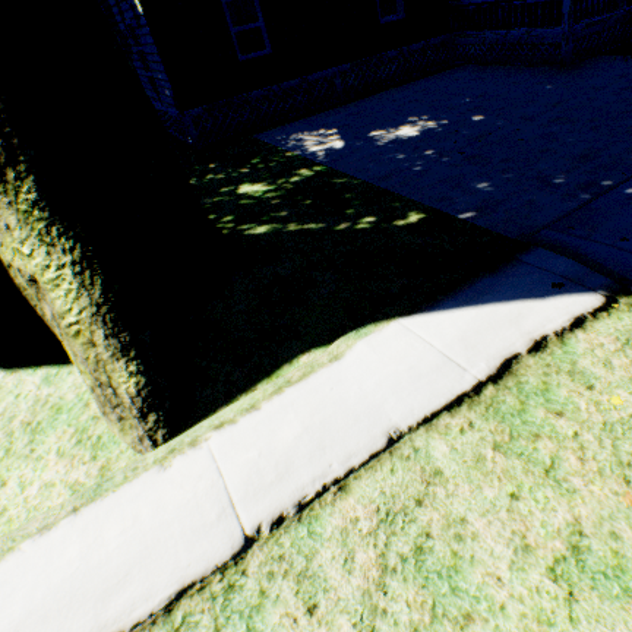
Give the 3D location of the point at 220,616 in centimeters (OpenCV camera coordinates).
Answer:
(-56, 184, 323)

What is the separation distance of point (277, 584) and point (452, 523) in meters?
1.20

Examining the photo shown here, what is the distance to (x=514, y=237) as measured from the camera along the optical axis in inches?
233

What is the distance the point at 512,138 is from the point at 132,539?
9.00 meters

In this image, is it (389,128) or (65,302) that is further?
(389,128)

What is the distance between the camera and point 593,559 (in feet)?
9.18

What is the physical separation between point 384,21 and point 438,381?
572 inches

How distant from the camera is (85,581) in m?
3.70

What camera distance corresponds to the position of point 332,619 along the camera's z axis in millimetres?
3008

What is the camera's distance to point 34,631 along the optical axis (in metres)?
3.53

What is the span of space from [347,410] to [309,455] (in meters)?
0.52

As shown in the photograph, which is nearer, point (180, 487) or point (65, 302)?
point (180, 487)

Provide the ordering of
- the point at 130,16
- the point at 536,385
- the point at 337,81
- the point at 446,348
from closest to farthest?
the point at 536,385, the point at 446,348, the point at 130,16, the point at 337,81

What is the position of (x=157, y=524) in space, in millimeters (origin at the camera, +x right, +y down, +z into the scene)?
(-1156, 1539, 3898)

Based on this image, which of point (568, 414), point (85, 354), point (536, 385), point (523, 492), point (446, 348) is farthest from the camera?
point (85, 354)

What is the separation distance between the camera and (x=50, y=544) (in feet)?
13.2

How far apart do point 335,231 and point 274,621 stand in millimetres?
5321

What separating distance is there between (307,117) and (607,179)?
976cm

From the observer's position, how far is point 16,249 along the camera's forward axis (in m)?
4.93

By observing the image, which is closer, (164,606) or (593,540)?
(593,540)

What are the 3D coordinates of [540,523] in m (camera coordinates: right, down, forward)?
(1.48, 1.33, 3.05)

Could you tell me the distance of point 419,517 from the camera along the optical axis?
3.32 metres

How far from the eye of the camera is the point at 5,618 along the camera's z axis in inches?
144
